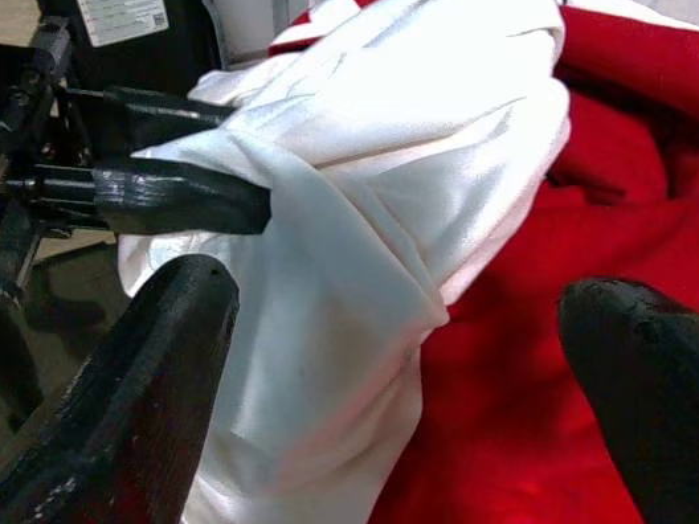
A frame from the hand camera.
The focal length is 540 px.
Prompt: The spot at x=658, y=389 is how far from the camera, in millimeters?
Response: 74 mm

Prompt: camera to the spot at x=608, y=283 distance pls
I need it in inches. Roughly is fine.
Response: 4 in

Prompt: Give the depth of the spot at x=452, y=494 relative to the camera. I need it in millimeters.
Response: 143 mm

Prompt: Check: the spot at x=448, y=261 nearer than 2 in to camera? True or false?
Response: false

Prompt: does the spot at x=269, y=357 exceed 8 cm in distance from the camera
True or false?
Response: true

